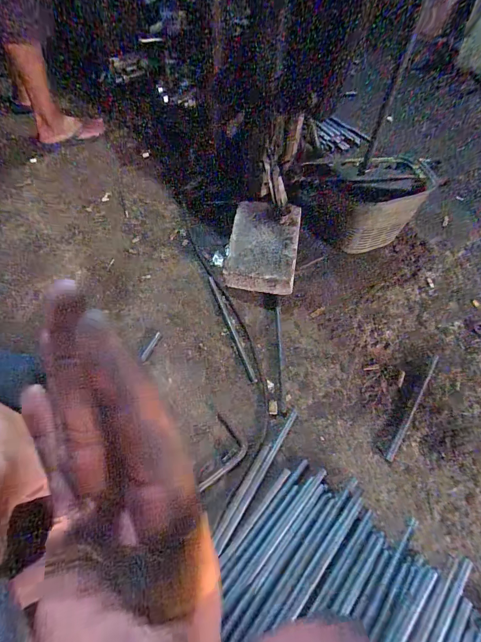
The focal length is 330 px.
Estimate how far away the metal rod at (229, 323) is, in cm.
88.9
